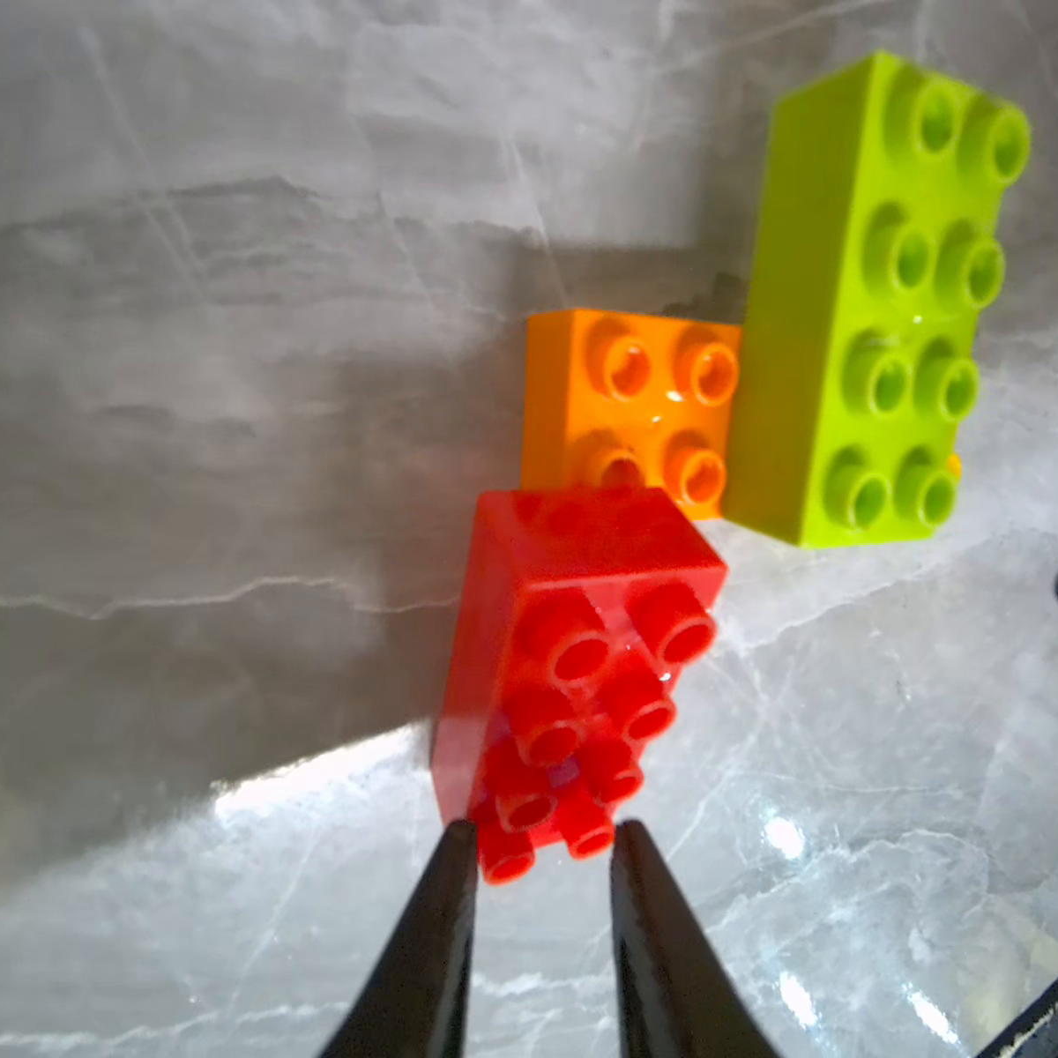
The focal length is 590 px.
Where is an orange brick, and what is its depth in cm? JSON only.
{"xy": [630, 380], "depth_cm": 9.4}
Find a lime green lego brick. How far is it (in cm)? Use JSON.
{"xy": [895, 148], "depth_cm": 8.3}
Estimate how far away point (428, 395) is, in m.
0.102
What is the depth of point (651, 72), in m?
0.105
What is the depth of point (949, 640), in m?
0.183
